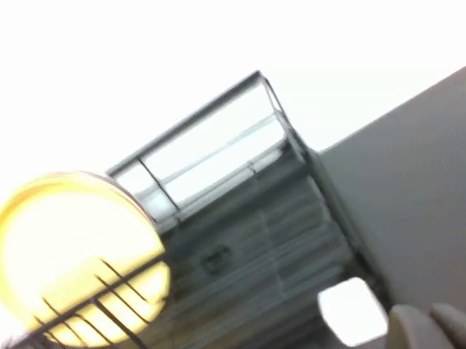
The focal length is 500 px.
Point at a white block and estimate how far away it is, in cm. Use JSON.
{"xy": [353, 310], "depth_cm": 39.3}
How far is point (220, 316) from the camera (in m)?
0.477
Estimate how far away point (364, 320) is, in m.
0.390
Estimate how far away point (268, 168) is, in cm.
65.8
